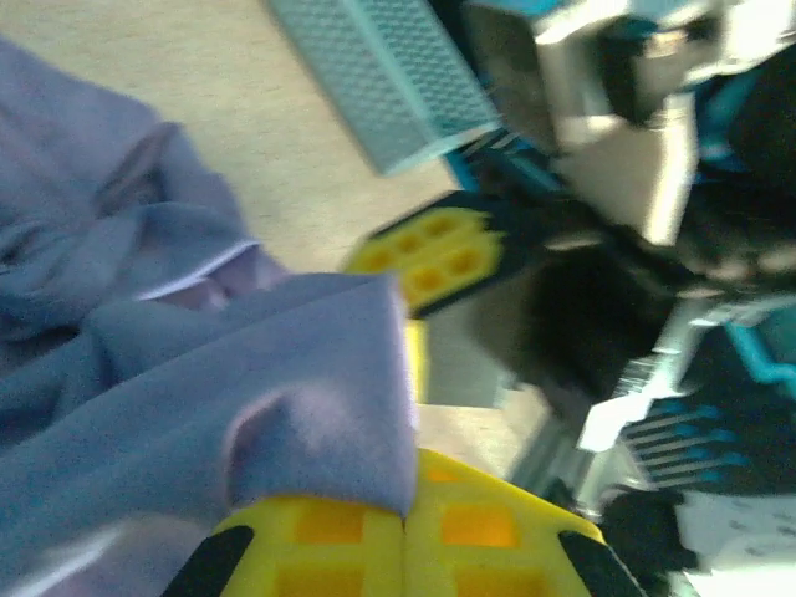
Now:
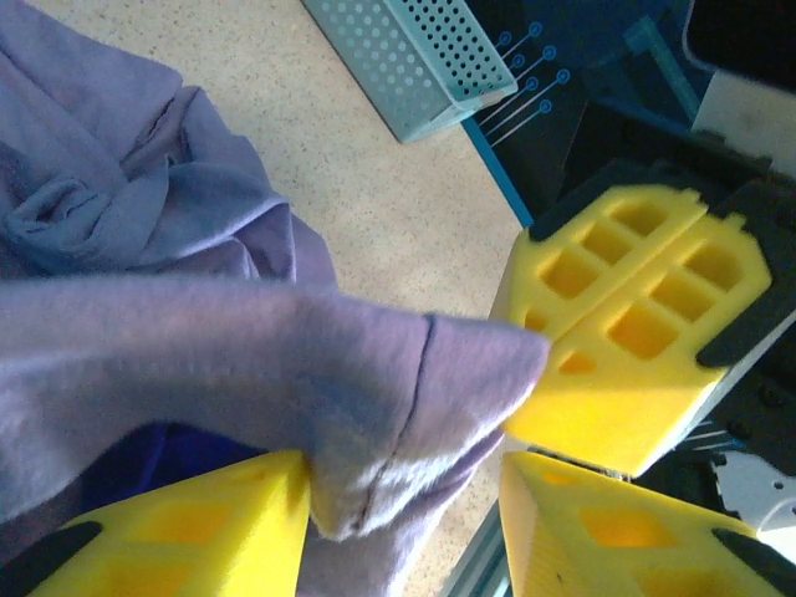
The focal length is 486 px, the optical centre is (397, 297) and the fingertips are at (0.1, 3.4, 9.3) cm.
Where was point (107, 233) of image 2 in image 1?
[71, 276]
